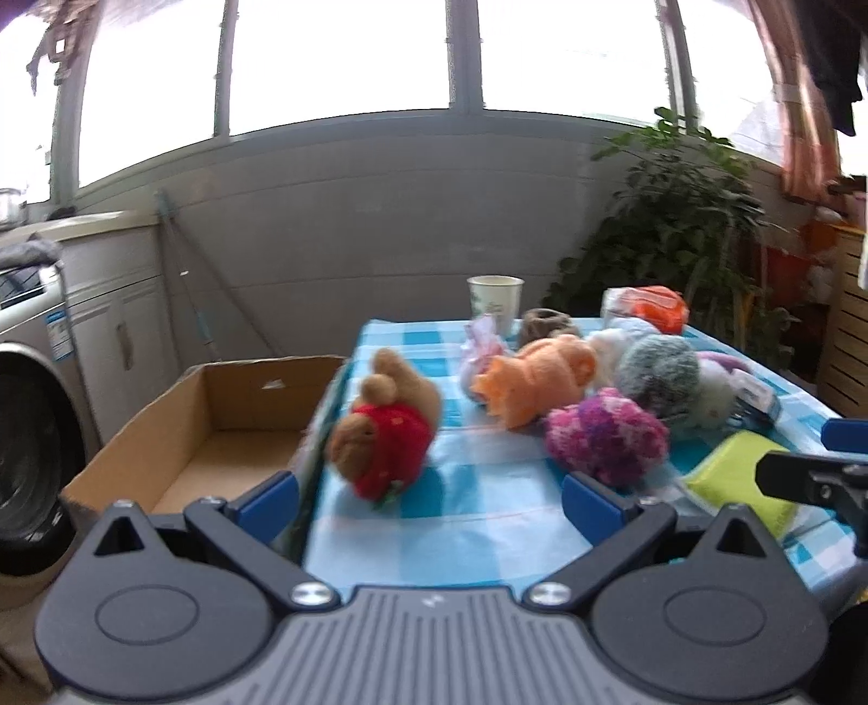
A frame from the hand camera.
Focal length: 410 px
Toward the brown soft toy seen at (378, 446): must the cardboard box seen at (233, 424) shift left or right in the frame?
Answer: Right
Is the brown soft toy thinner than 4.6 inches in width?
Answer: Yes
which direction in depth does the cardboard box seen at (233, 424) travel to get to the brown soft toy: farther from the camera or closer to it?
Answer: Closer
